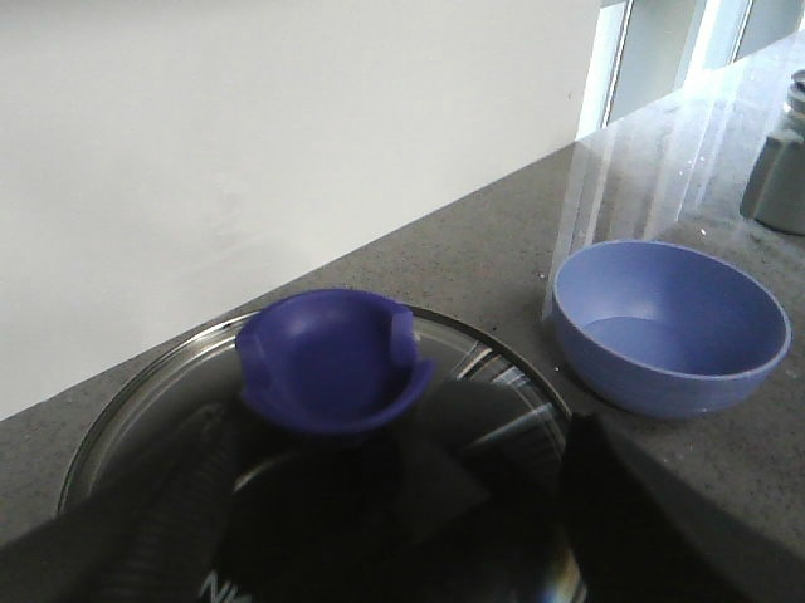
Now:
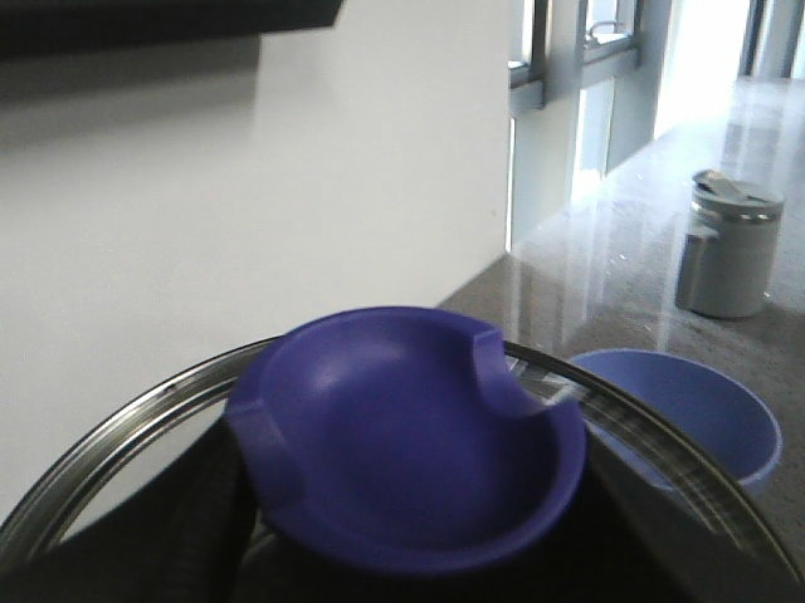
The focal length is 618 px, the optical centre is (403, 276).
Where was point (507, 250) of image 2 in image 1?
[579, 137]
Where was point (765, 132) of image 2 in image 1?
out of view
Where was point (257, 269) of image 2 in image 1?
[302, 115]
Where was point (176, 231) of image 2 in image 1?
[223, 65]
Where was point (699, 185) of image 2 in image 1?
[797, 84]
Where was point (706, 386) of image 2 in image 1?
[733, 289]
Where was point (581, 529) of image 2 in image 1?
on the gripper
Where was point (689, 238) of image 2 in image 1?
[769, 141]
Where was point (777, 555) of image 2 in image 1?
on the gripper
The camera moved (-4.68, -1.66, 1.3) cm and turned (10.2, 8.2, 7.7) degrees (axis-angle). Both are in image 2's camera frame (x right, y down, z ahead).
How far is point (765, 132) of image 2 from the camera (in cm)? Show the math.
Match in image 1: out of view, so can't triangulate
Depth by eye ≈ 134.3 cm
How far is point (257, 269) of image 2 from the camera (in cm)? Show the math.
Match in image 1: (302, 115)
Lens distortion: small
Corrected for the turn = (302, 115) rotated by (-10.2, -8.2, -7.7) degrees = (199, 246)
Shift in x = 199 − 257 = -58 px
Pixels from centre = 199 − 403 = -204 px
Depth = (focal length × move right − pixels from centre × move ahead) / shift = (618 × (-4.68) − (-204) × 1.3) / (-58) = (-2892.24 − (-265.2)) / (-58) = -2627.04 / (-58) = 45.3 cm
